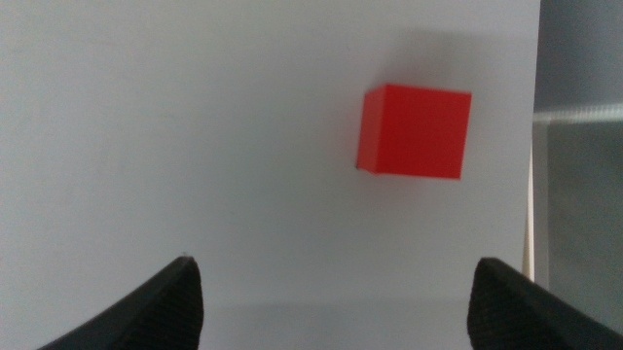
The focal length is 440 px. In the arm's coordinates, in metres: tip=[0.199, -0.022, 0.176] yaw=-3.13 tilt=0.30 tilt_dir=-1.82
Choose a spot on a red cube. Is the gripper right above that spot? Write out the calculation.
Red cube: at (413, 131)
Spot straight below the gripper: (301, 206)
Gap right in the image ≈ 0.058 m
Gap up in the image ≈ 0.047 m
Image right, in the arm's axes = (cos(yaw), sin(yaw)) = (cos(-3.13), sin(-3.13)) = (-1.000, -0.012)
Image up, in the arm's axes = (-sin(yaw), cos(yaw)) = (0.012, -1.000)
Move = gap right · image right + gap up · image up = 0.058 · (-1.000, -0.012) + 0.047 · (0.012, -1.000) = (-0.057, -0.048) m
Goal = tip + move = (0.199, -0.022) + (-0.057, -0.048) = (0.142, -0.070) m
Distance to move = √((-0.057)² + (-0.048)²) = 0.075 m
Lined up (within 0.02 m)? 0.075 ≥ 0.02, so no
